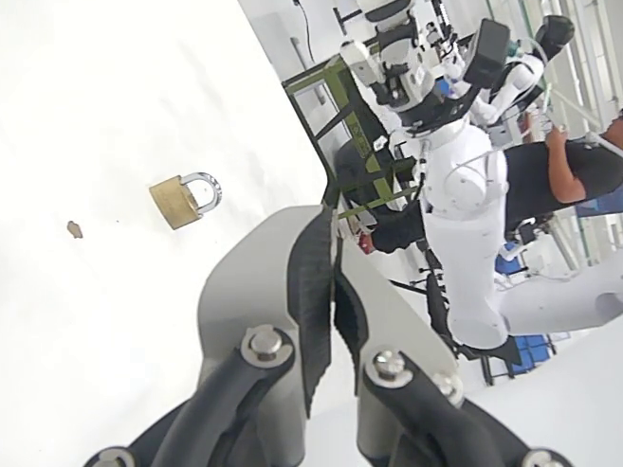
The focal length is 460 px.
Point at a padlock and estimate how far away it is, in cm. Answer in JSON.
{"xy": [185, 198], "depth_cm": 40.8}
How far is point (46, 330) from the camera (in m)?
0.280
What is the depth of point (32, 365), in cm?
26.5
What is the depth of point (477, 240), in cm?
62.8
